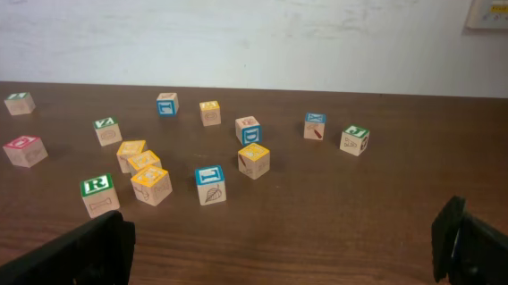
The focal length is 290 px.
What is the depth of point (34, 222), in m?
0.31
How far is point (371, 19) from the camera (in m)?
0.55
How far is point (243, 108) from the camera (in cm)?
55.4
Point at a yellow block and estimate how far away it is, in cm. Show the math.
Position in the image: (152, 173)
Endpoints: (139, 183), (159, 168)
Span in pixels = sqrt((159 - 139)**2 + (183 - 168)**2) = 25 px
Actual span ~ 2.8 cm
Distance = focal length * actual span / span in pixels = 290 * 2.8 / 25 = 32.5 cm
